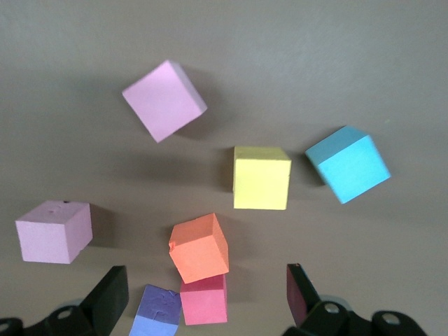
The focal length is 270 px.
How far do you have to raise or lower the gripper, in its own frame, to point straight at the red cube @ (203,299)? Shift 0.139 metres down.
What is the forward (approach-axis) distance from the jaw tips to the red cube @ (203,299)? 0.185 metres along the approach axis.
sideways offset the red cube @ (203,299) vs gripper That's 0.017 metres left.
